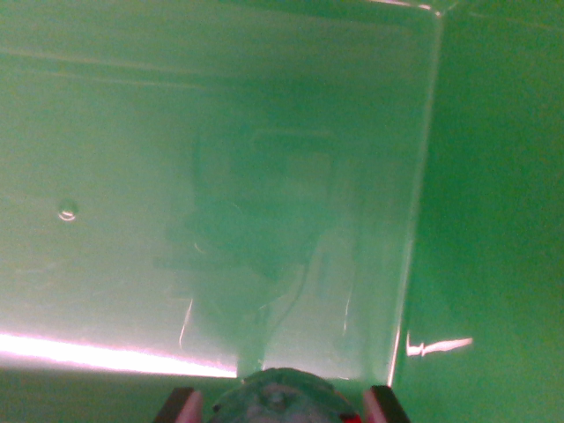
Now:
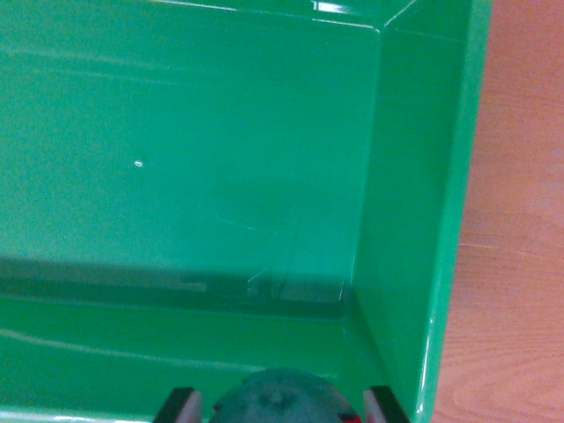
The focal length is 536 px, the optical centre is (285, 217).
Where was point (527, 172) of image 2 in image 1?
out of view
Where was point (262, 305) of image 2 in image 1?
out of view
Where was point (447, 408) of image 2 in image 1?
out of view
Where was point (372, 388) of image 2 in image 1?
on the gripper
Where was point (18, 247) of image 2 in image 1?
out of view
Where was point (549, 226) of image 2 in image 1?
out of view
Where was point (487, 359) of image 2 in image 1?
out of view
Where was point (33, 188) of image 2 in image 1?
out of view
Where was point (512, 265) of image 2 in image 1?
out of view
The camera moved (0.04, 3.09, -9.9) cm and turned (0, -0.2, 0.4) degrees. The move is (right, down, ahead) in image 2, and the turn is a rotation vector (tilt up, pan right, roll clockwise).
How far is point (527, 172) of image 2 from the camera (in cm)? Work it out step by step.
Match in image 1: out of view, so can't triangulate
Depth ≈ 26.9 cm
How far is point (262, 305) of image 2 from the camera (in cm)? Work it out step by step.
Match in image 1: out of view, so can't triangulate
Depth ≈ 27.3 cm
